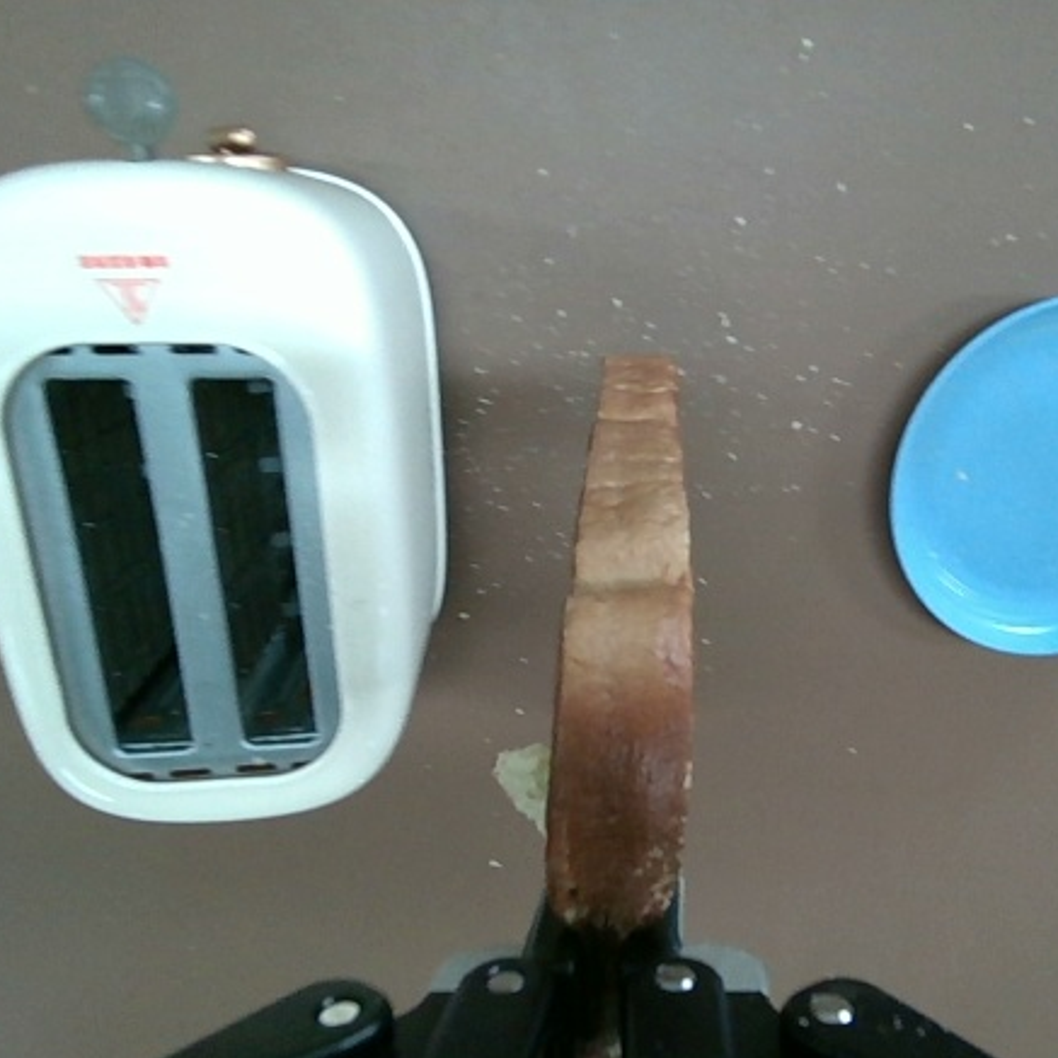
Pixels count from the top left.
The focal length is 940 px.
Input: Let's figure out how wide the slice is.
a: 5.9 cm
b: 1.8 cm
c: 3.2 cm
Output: b
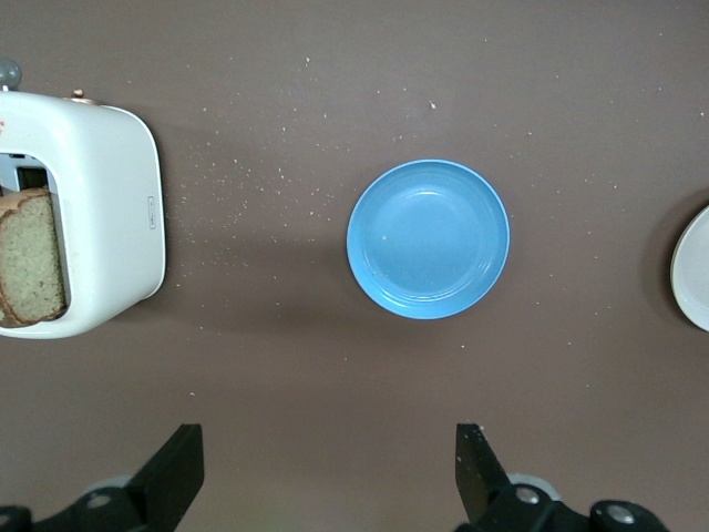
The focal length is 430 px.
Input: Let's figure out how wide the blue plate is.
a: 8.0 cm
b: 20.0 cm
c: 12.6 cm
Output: b
